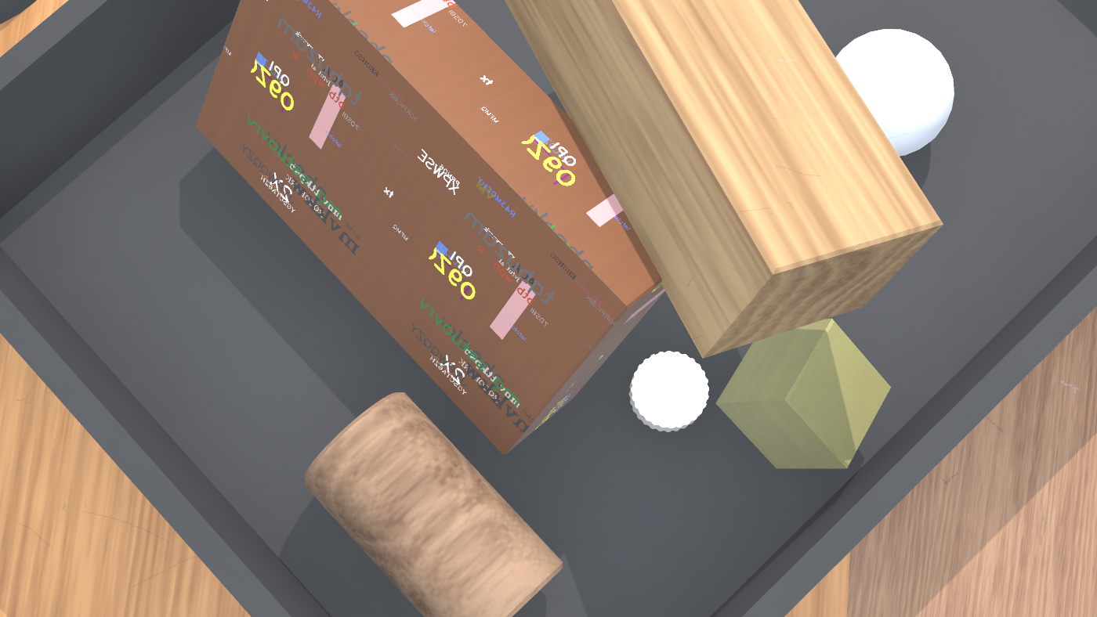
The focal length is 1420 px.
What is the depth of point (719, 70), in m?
0.41
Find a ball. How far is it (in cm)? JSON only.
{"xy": [901, 84], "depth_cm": 48.8}
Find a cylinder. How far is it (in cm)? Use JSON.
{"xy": [429, 515], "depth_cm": 45.9}
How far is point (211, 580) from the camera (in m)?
0.50
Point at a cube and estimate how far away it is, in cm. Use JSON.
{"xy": [805, 397], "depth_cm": 46.1}
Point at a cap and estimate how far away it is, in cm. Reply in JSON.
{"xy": [668, 391], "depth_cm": 50.0}
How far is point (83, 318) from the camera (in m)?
0.52
